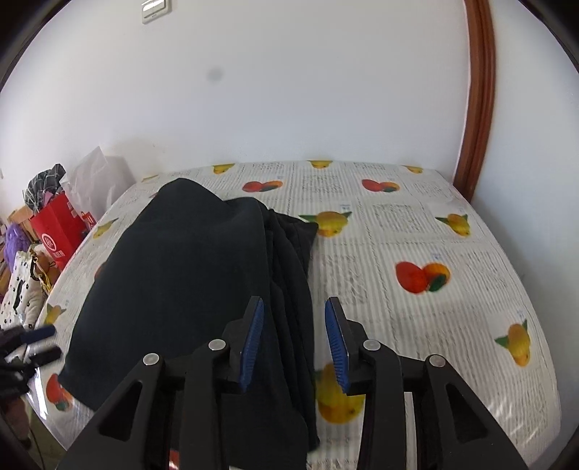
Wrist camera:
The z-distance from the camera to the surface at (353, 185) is 41.3 centimeters.
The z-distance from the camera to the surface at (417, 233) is 30.5 centimeters.
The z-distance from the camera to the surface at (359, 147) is 48.7 centimeters.
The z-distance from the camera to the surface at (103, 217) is 41.3 centimeters.
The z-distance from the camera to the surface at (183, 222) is 25.2 centimeters.
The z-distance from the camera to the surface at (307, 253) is 27.8 centimeters.
